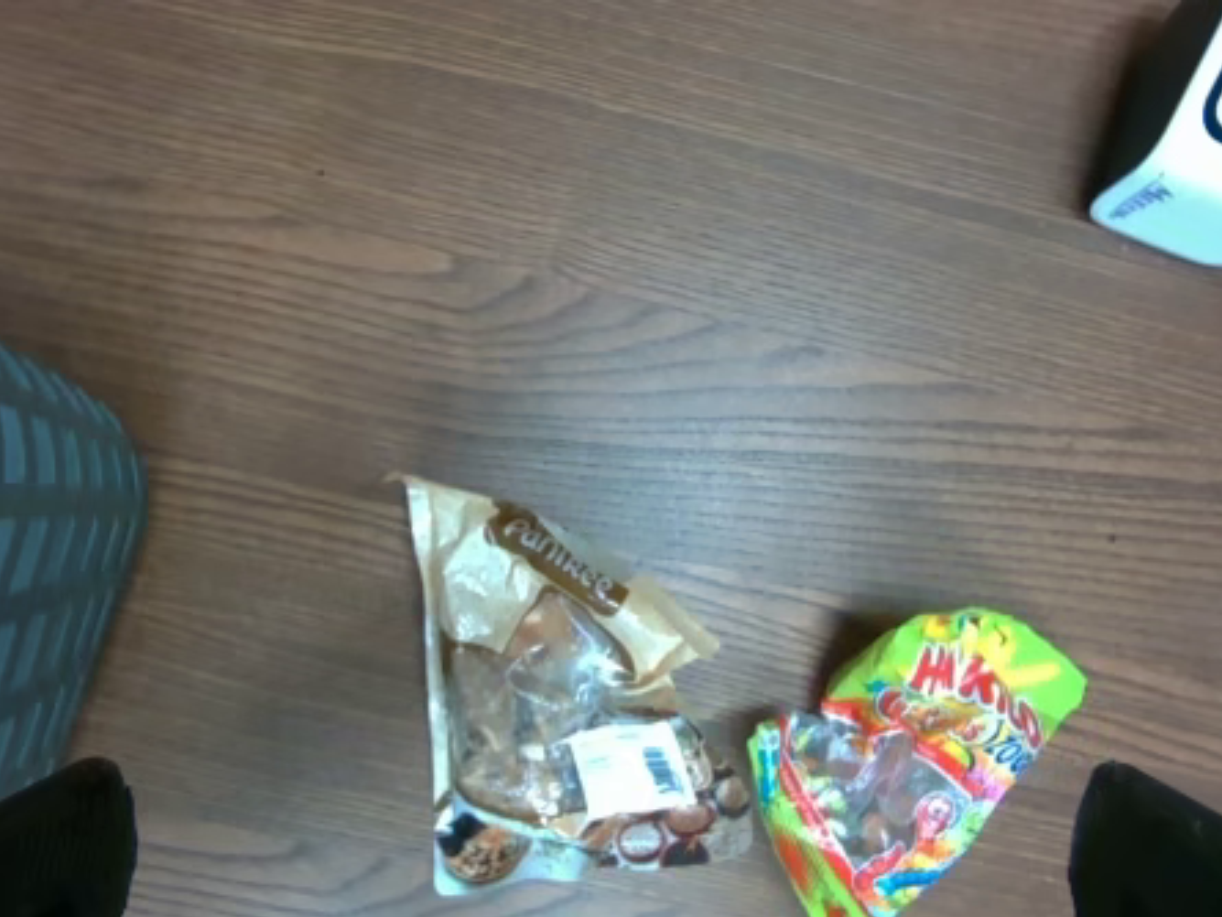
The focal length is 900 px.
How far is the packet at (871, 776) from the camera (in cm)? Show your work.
True size ≈ 15.5 cm
Edges: (788, 873), (1009, 618)
Apparent size = sqrt((1009 - 788)^2 + (873 - 618)^2) = 337 px
Depth = focal length * true size / apparent size = 900 * 15.5 / 337 = 41.4 cm
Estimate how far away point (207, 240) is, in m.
0.416
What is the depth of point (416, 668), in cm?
42.2
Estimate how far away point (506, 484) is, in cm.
42.7
